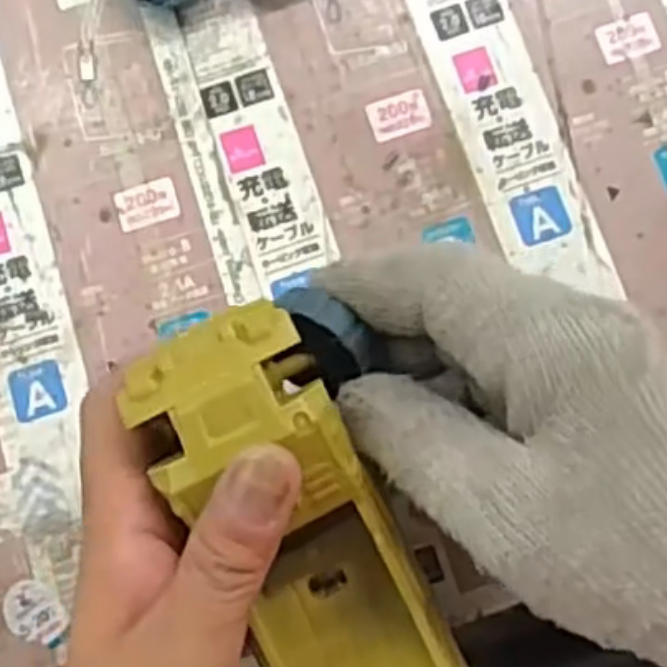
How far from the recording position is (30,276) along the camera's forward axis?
0.376 meters

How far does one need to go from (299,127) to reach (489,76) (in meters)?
0.077

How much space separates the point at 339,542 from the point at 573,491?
0.280ft

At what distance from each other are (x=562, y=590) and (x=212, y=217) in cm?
19.2

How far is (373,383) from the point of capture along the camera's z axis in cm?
29.5

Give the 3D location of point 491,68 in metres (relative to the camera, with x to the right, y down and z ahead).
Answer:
(0.062, -0.104, 0.376)

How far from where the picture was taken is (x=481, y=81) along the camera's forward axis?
376 millimetres

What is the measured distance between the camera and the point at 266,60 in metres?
0.379

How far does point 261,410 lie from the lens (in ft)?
0.889

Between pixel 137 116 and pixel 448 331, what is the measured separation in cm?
17.1

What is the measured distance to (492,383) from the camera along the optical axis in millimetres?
272

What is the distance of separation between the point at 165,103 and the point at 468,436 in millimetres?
188

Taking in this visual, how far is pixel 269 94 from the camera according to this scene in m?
0.378

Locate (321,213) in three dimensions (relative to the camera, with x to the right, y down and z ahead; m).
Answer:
(-0.004, -0.046, 0.373)

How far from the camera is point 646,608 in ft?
0.824

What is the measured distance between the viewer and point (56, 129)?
0.380 meters

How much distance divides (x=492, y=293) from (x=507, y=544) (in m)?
0.066

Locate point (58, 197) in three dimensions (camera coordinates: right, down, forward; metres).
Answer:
(-0.105, -0.053, 0.378)
